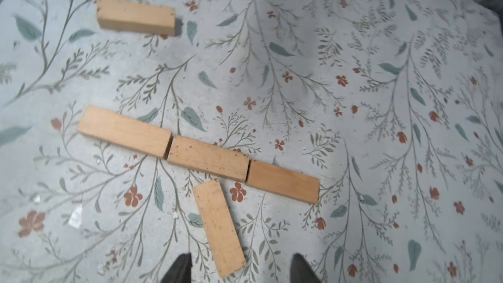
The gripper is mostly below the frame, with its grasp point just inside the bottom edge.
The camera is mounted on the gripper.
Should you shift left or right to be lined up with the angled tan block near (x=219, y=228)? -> Left.
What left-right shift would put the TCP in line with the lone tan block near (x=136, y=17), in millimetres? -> 115mm left.
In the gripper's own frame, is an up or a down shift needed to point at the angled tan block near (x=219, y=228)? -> Down.
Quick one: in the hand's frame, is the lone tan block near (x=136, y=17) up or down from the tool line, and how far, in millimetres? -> 87mm up.
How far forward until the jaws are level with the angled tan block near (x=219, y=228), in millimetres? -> 83mm.
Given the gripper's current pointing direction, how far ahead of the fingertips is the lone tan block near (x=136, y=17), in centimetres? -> 20.4cm.
